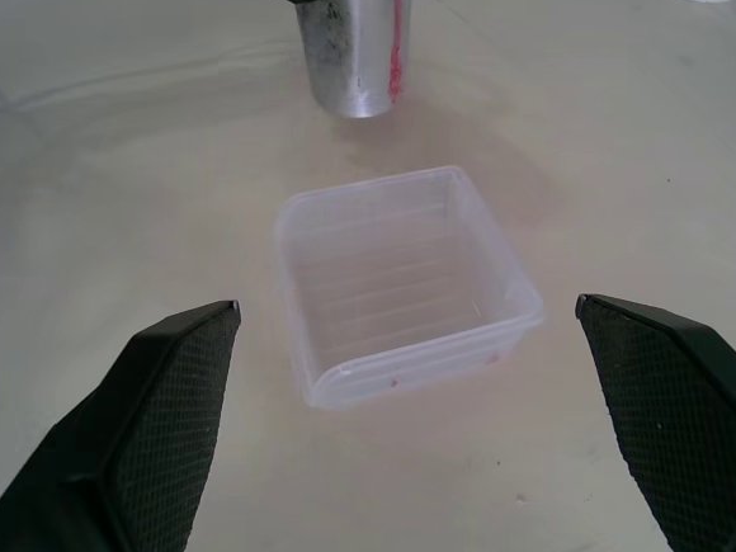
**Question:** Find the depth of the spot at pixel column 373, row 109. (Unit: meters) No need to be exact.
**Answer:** 0.27

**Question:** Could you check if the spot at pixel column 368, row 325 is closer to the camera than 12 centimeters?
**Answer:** nope

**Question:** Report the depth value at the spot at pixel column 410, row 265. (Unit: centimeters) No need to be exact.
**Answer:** 28

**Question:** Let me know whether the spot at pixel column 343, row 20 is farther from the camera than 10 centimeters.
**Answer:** yep

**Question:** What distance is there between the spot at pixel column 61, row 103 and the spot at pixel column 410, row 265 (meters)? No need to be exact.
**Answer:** 0.29

